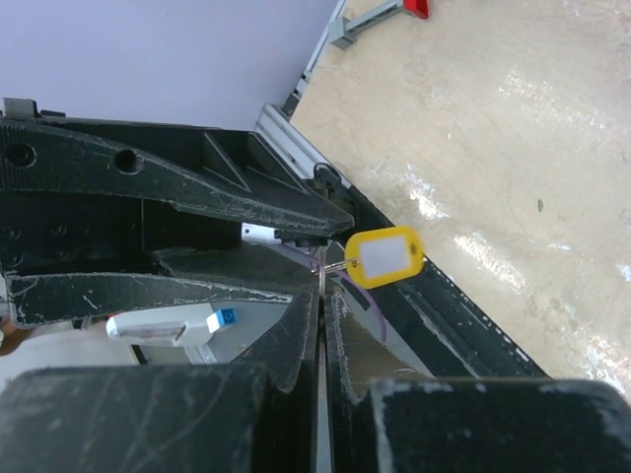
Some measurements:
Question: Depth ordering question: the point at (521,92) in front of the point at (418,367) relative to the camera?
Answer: Yep

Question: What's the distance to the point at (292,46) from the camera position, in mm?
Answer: 751 millimeters

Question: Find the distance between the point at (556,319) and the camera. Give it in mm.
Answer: 467 millimeters

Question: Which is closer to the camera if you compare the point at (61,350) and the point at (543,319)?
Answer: The point at (543,319)

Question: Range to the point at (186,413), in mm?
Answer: 32 millimeters

